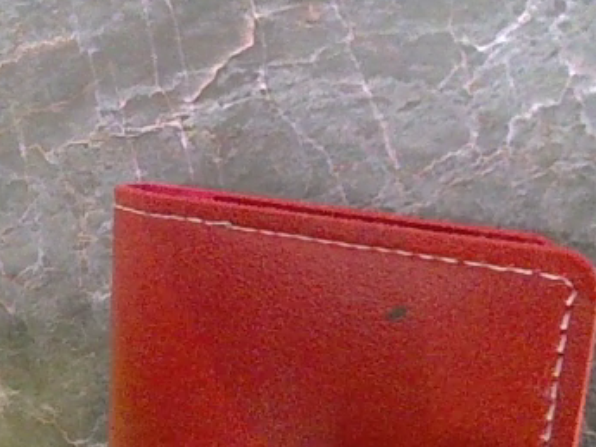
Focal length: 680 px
### Find the distance between the card holder at [341, 340] and the camera. Measure in centimeters. Use a full sentence.
The card holder at [341, 340] sits 9.7 centimetres from the camera.

### nearer the camera? the surface at [560, 432] or the surface at [311, 56]
Use a full sentence.
Weighing the surface at [560, 432] against the surface at [311, 56] for camera distance, the nearer is the surface at [560, 432].

### How far from the camera would you say the surface at [149, 349] is (centimeters)? Use a full sentence.
The depth of the surface at [149, 349] is 11.1 centimetres.

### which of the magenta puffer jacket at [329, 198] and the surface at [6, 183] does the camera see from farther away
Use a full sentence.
There isn't a magenta puffer jacket in this view.

